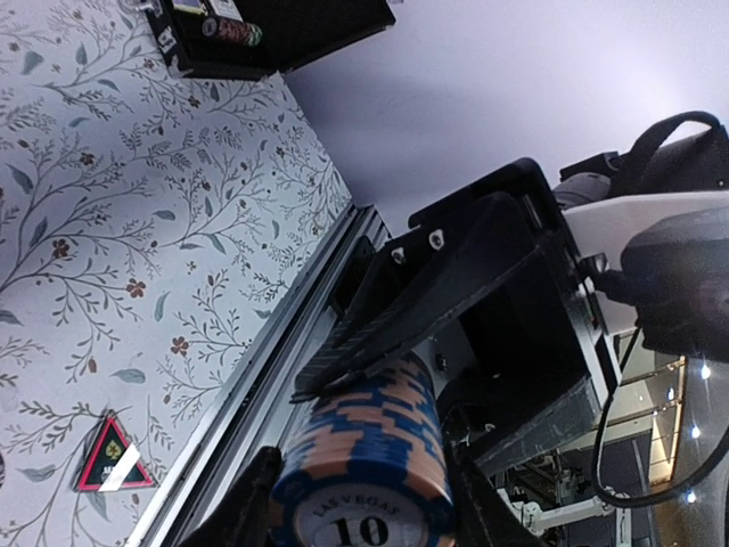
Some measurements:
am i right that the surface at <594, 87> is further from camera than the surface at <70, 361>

Yes.

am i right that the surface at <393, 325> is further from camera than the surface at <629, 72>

No.

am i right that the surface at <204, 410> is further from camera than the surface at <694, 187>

Yes.

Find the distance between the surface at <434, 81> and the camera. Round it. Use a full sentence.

The distance from the camera to the surface at <434, 81> comes out to 61 centimeters.

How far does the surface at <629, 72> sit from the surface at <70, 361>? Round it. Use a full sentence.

The estimated distance from the surface at <629, 72> to the surface at <70, 361> is 85 centimeters.

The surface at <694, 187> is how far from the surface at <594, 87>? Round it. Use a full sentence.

The surface at <594, 87> and the surface at <694, 187> sit about 58 centimeters from each other.

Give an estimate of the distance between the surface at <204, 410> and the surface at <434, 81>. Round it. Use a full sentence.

The estimated distance from the surface at <434, 81> to the surface at <204, 410> is 60 centimeters.

